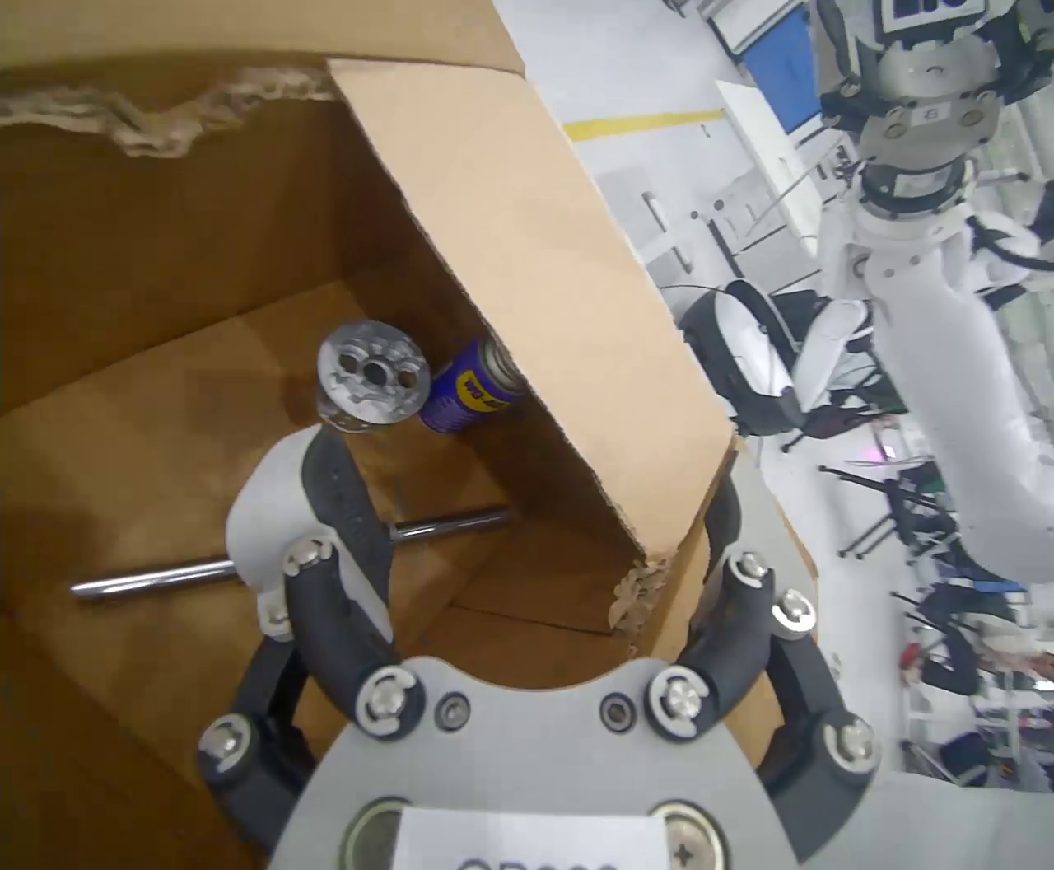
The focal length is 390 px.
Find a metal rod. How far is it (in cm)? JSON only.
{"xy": [415, 530], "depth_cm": 25.1}
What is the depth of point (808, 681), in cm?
7.1
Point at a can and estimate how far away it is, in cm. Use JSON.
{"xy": [481, 381], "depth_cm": 22.1}
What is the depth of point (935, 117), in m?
0.189
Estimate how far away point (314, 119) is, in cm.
13.4
